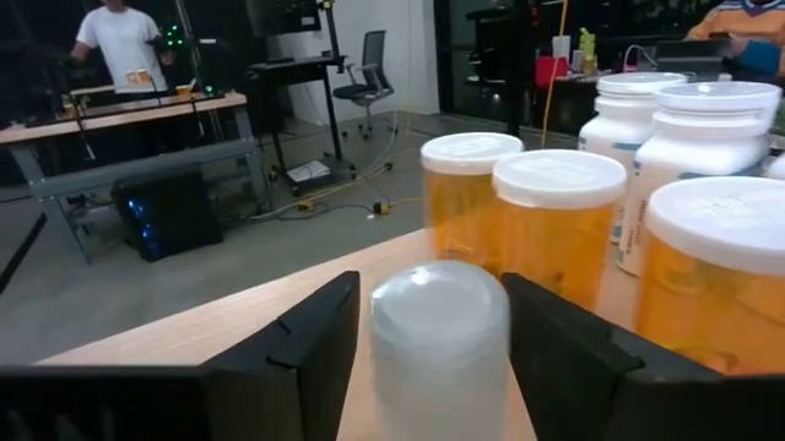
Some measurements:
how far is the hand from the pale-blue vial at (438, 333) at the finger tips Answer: 2.6 centimetres
